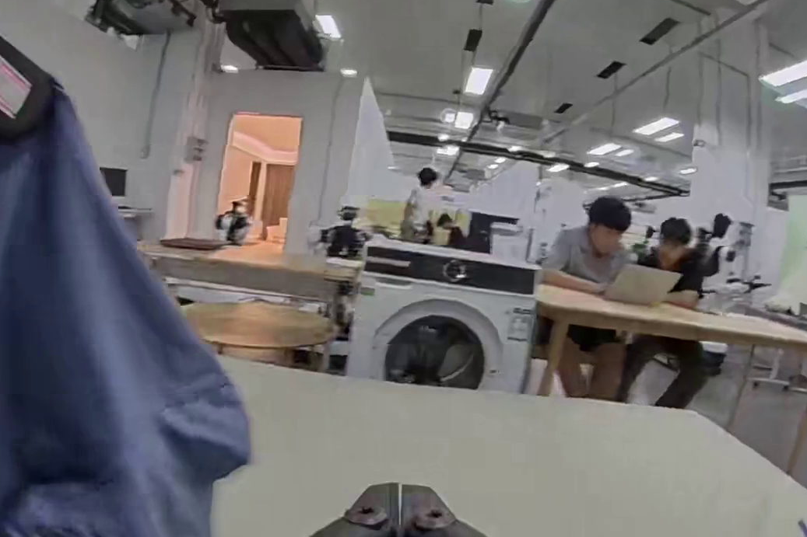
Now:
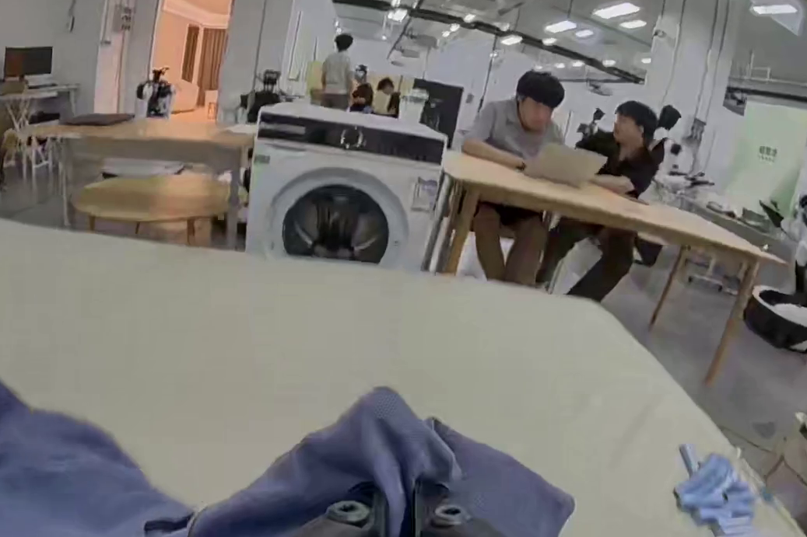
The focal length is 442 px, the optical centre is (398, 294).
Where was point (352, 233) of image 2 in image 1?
[440, 363]
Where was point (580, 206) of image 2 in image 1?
[657, 322]
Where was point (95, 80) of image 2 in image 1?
[167, 207]
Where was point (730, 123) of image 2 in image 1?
[776, 221]
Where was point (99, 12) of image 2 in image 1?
[173, 140]
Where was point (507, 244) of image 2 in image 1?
[586, 368]
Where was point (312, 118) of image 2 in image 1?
[417, 252]
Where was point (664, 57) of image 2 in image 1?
[706, 165]
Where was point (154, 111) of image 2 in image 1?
[232, 241]
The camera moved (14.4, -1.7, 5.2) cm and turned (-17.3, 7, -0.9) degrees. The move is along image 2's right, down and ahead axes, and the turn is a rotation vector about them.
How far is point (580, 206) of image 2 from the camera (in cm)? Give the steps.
In image 1: (657, 322)
Lens distortion: too large to triangulate
Depth ≈ 138.5 cm
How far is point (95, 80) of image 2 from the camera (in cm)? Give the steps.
In image 1: (167, 207)
Lens distortion: too large to triangulate
Depth ≈ 432.5 cm
